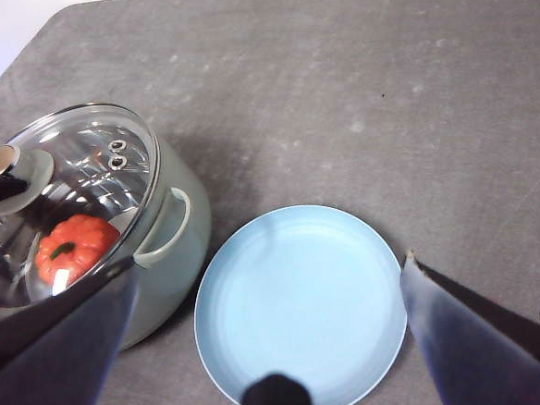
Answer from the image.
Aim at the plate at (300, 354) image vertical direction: down
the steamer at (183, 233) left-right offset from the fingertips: left by 3 inches
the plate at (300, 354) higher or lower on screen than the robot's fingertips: lower
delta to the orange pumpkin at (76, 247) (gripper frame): left by 7 inches, down by 5 inches, forward by 9 inches
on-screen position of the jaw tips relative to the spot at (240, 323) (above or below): above
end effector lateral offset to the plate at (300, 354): right by 1 inch
